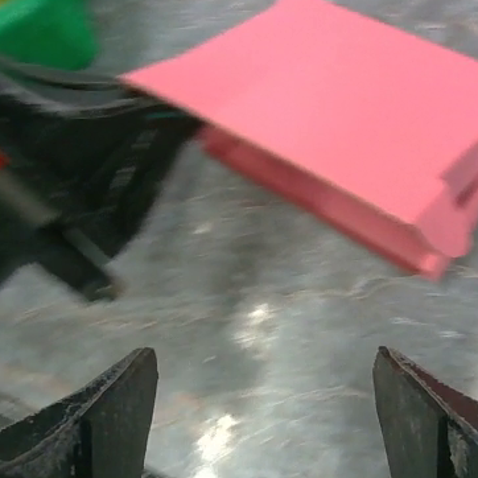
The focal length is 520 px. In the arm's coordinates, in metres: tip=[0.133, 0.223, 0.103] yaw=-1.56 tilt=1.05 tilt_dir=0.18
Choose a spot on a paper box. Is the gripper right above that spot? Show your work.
Paper box: pixel (366, 139)
Spot straight below the gripper: (322, 365)
Error right in the picture ≈ 0.030 m
Error up in the picture ≈ 0.073 m
Picture right, in the arm's axes = (cos(yaw), sin(yaw)) = (cos(-1.56), sin(-1.56)) = (0.011, -1.000)
Picture up, in the arm's axes = (-sin(yaw), cos(yaw)) = (1.000, 0.011)
Move = error right * picture right + error up * picture up = 0.030 * (0.011, -1.000) + 0.073 * (1.000, 0.011) = (0.073, -0.029) m
New position = tip + move = (0.133, 0.223) + (0.073, -0.029) = (0.206, 0.194) m
Distance to move = sqrt(0.073^2 + (-0.029)^2) = 0.079 m
Lined up (within 0.02 m)? 0.079 >= 0.02, so no
